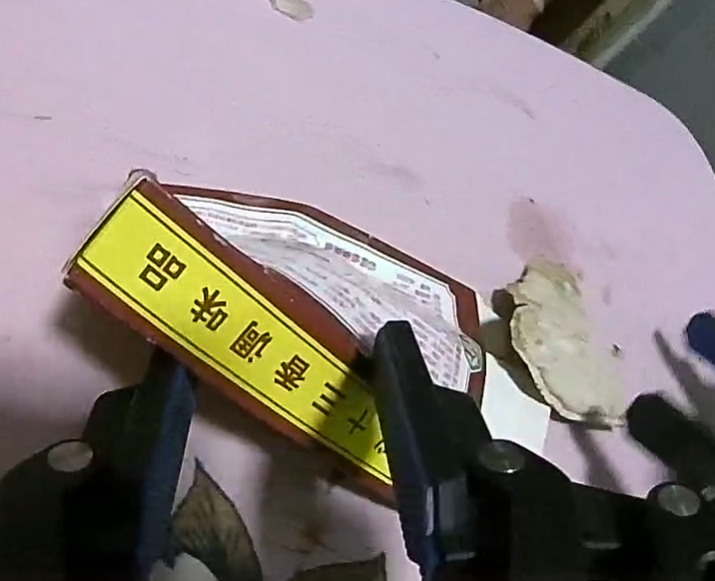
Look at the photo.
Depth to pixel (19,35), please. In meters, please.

0.151 m from the camera.

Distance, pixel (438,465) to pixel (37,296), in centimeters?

10.1 cm

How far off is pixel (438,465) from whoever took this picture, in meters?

Its depth is about 0.082 m.

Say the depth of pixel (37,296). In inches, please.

The camera is 5.1 in from pixel (37,296).

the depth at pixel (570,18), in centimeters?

96.7 cm.

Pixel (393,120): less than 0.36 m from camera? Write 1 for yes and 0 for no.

1

